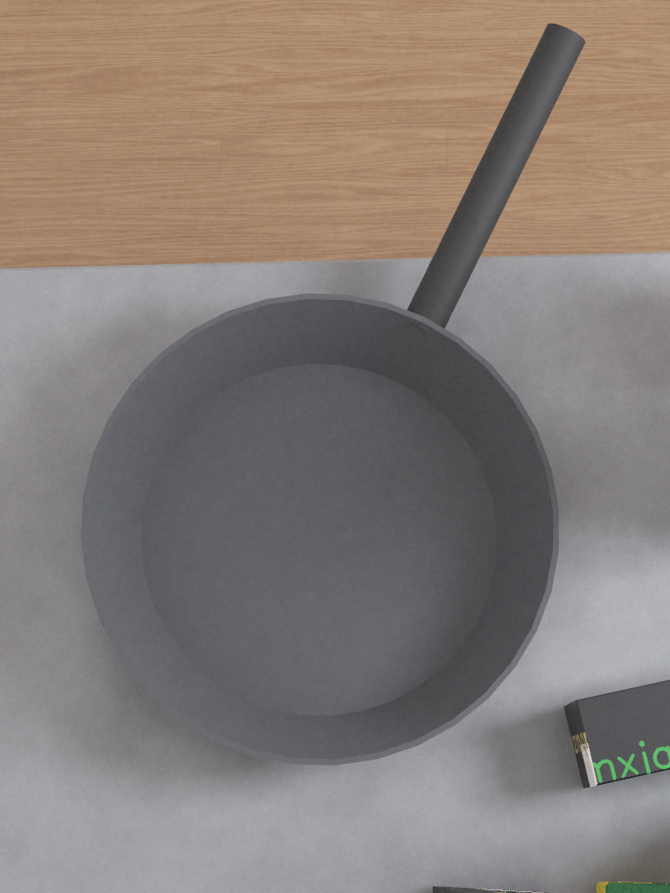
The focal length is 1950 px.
Question: Has the pan seen at [332, 504] got more than 510 mm of space between it and the camera? Reply YES or NO.
Answer: YES

Question: How far away does point [18, 110] sit from the point where this was shot in mm? Roughly is fine.
Answer: It's roughly 2067 mm from the lens.

Question: At what distance from the camera does point [61, 616] appear in mm? Roughly is fine.
Answer: Its depth is about 1011 mm.

Question: What's the distance from my viewpoint to point [425, 255] in mm? Roughly is fine.
Answer: Depth: 2047 mm.

